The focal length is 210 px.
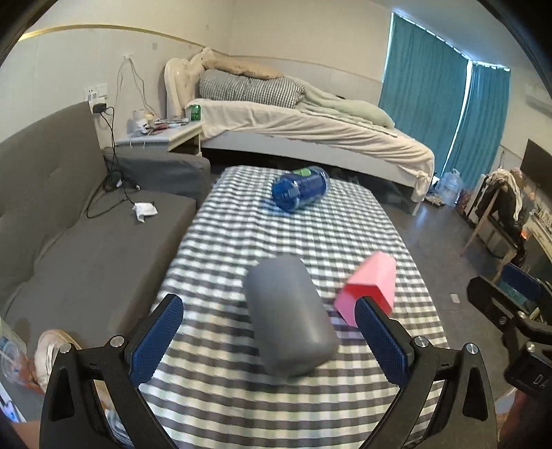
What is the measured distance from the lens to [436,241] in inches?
50.90

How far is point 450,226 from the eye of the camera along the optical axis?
153.6cm

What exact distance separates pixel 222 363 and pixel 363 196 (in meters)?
0.487

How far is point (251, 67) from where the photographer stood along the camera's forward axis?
1.324 m

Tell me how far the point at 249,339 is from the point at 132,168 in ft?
2.839

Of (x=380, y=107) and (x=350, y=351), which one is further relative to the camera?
(x=380, y=107)

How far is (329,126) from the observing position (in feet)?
4.069

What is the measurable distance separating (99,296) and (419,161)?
1.906 meters

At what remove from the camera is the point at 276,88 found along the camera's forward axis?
1.297m

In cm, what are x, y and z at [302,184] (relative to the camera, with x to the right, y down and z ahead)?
(5.9, -9.1, 36.1)

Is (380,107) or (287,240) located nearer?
(287,240)

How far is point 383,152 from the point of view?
4.130 feet

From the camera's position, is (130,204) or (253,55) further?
(253,55)

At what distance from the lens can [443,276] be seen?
1.005m

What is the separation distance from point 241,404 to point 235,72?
75.79 inches

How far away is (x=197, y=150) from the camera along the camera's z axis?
4.293 feet

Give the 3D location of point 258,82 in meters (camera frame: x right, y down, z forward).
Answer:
(-0.077, -1.170, 1.309)
